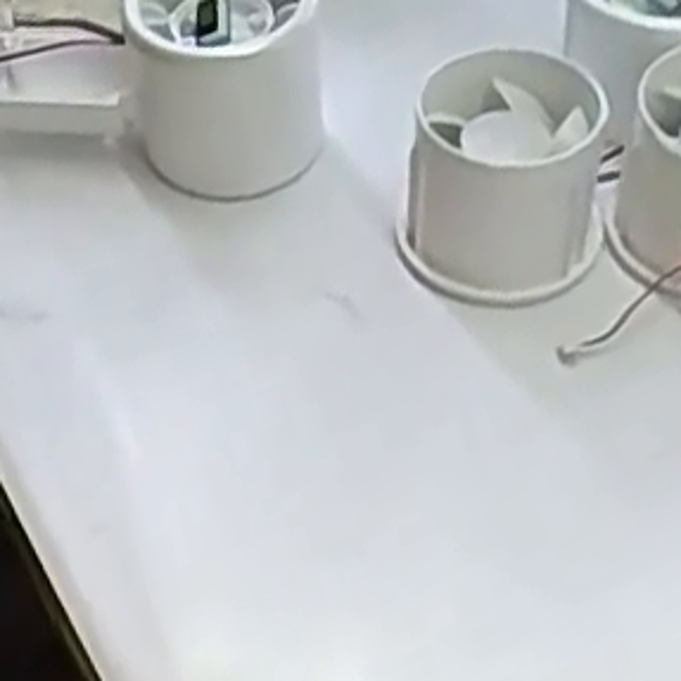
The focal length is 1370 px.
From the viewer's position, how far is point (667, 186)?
37.5cm

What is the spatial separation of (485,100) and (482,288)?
2.11 inches

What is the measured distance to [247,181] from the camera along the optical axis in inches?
16.76

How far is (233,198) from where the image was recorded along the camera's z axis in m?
0.42

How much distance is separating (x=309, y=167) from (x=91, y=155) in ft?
0.23

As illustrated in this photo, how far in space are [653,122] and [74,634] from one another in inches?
8.05

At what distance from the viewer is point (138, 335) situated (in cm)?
38.2

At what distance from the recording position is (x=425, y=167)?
1.255 feet

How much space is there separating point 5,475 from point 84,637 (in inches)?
2.25

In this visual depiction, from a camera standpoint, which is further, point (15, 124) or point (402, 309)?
point (15, 124)

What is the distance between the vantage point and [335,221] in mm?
415

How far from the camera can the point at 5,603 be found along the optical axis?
0.72 meters

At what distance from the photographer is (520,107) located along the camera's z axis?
395 millimetres

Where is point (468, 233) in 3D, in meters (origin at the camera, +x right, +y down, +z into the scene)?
(0.036, -0.030, 0.390)

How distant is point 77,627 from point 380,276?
13.5cm

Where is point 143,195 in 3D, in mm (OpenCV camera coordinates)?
(-62, -45, 424)

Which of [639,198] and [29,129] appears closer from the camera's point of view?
[639,198]

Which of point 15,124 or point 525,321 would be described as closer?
point 525,321

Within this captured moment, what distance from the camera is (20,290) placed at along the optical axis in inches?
15.95

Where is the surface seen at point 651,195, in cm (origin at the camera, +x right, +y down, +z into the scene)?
(8.5, -4.0, 38.2)

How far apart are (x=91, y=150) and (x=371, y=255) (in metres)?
0.10
